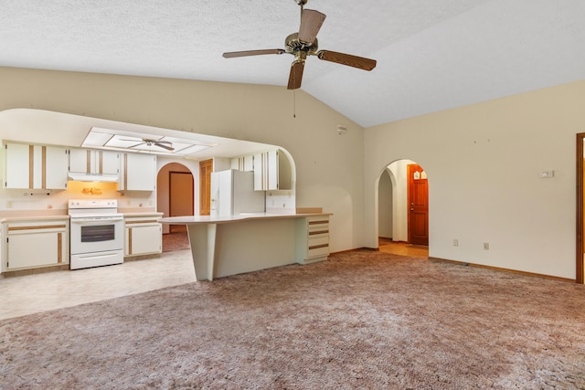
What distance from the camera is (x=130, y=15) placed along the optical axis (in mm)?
2348

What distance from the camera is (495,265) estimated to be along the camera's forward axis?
4723mm

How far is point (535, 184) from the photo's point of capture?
14.2 ft

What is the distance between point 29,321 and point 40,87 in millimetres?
2351

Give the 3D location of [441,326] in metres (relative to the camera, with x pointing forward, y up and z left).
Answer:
(2.65, -1.20, -1.36)

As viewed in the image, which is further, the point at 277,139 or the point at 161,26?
the point at 277,139

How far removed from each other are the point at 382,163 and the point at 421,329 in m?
4.25

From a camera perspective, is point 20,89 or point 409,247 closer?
point 20,89

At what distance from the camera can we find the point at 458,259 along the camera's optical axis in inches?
203

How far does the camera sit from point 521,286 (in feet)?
12.6

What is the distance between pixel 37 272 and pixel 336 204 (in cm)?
524

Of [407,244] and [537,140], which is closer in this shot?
[537,140]

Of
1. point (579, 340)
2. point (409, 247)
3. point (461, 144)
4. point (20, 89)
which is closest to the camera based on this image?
point (579, 340)

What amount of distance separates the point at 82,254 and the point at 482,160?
680cm

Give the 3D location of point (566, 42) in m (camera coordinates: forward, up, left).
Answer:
(3.46, 1.81, -3.25)

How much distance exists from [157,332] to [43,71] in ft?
9.56

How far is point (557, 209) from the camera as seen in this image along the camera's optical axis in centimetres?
414

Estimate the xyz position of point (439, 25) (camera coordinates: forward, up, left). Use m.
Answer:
(3.49, 2.04, -1.76)

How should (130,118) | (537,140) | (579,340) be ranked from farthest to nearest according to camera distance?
(537,140) > (130,118) > (579,340)

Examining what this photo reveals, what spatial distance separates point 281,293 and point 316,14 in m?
2.96

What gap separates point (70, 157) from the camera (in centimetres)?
505

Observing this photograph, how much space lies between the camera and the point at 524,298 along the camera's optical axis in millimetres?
3402

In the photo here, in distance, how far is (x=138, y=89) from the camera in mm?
3598
